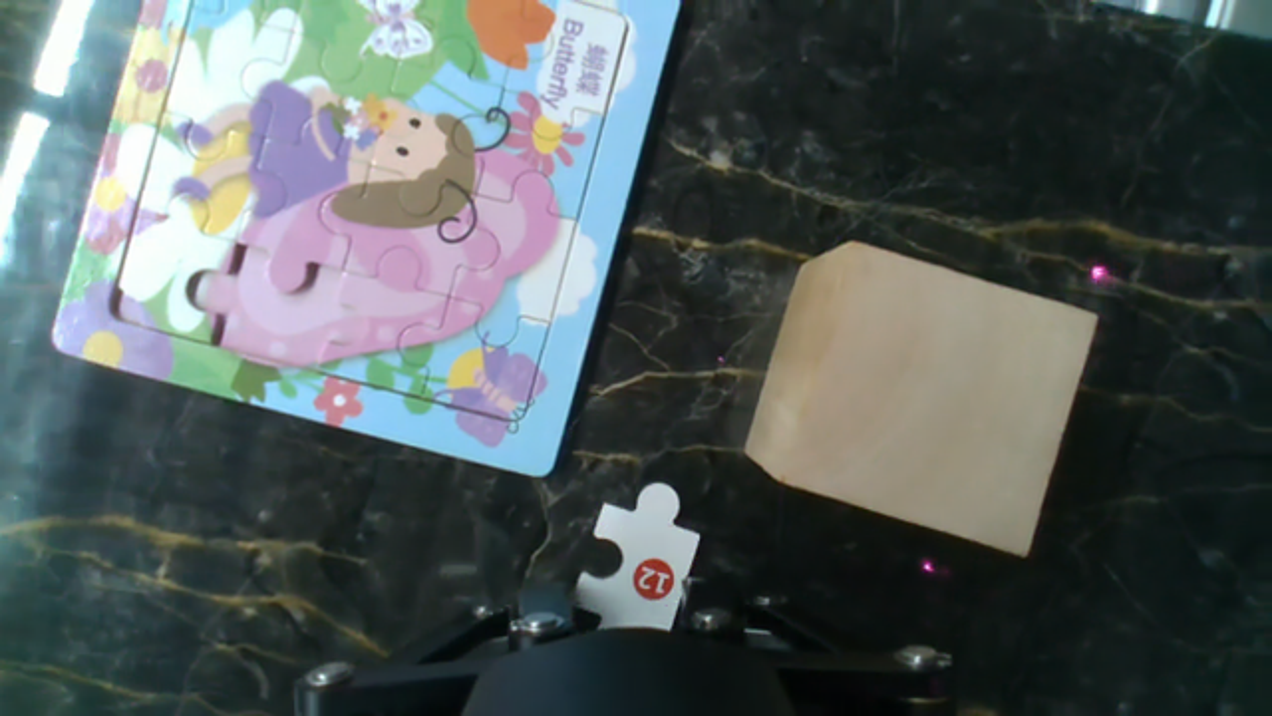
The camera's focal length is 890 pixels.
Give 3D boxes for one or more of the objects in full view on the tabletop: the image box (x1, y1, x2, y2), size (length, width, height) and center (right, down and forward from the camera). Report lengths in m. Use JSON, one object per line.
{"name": "wooden block", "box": [745, 243, 1097, 557], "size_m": [0.062, 0.057, 0.061], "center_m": [0.067, 0.008, 0.235]}

